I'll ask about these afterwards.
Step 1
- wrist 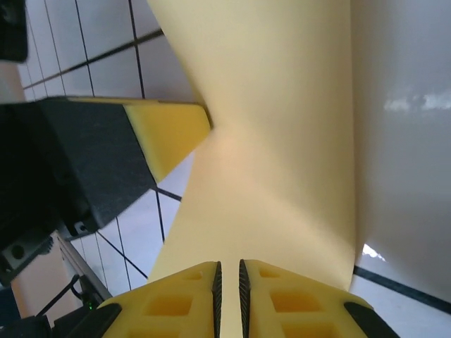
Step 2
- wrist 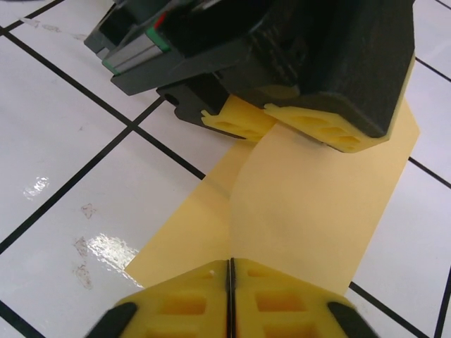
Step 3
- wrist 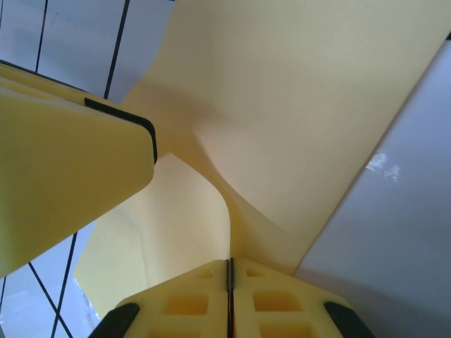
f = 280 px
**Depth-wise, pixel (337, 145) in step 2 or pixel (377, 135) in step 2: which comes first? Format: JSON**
{"estimate": "pixel (377, 135) in step 2"}

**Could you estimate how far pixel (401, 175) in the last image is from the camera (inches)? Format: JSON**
{"estimate_in": 2.6}

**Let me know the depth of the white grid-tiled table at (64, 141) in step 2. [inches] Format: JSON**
{"estimate_in": 5.8}

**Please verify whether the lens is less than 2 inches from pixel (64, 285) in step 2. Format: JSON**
{"estimate": false}

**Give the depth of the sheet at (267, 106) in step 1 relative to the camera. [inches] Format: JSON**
{"estimate_in": 4.4}

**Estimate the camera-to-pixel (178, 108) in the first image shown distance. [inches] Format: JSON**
{"estimate_in": 4.9}

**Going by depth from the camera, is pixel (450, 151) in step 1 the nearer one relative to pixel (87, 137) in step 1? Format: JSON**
{"estimate": true}

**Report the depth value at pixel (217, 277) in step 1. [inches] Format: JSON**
{"estimate_in": 3.2}

